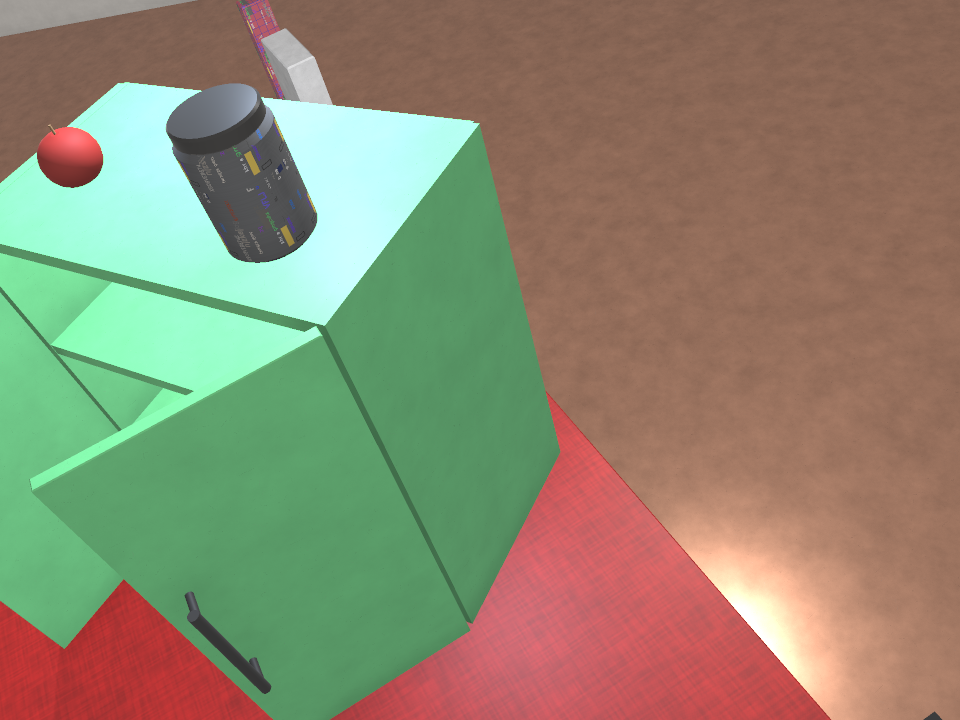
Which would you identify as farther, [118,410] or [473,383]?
[118,410]

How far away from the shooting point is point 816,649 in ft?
5.151

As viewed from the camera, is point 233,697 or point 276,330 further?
point 233,697

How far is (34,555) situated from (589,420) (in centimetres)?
122.1

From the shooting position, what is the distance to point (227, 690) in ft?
3.560

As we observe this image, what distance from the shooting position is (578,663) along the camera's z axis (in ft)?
3.330

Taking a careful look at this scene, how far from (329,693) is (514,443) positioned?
354 millimetres

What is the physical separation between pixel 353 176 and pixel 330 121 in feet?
0.350

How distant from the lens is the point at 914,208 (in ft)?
7.321

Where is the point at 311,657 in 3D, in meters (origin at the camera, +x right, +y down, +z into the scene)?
(-0.179, 0.315, 0.936)

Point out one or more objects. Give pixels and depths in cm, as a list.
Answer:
- jar (242, 172): 68.5 cm

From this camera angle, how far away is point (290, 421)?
0.719 metres

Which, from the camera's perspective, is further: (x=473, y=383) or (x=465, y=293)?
(x=473, y=383)

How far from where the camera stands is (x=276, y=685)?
0.935 meters

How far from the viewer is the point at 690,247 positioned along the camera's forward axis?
2309mm

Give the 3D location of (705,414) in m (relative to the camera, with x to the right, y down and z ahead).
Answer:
(0.498, 0.120, 1.952)

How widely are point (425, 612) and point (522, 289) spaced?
4.713 ft

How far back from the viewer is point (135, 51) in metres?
3.836
